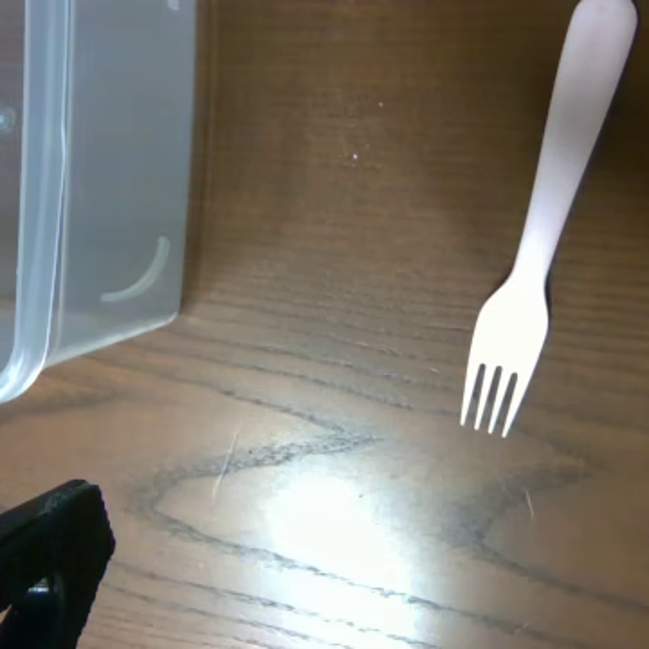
Looking down the gripper's axis, how far ahead of the tips is the container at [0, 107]?
Options: 18.2 cm | 34.6 cm
Answer: 18.2 cm
Compute the up-down displacement of the container from the gripper's pointing axis in the end effector's frame.
Options: down 5.3 cm | up 5.3 cm
Answer: up 5.3 cm
how much distance between gripper fingers and the pale pink plastic fork
Options: 13.7 cm | 25.5 cm
Answer: 13.7 cm
sideways offset the container vs gripper
Options: right 15.8 cm | left 15.8 cm
Answer: left 15.8 cm
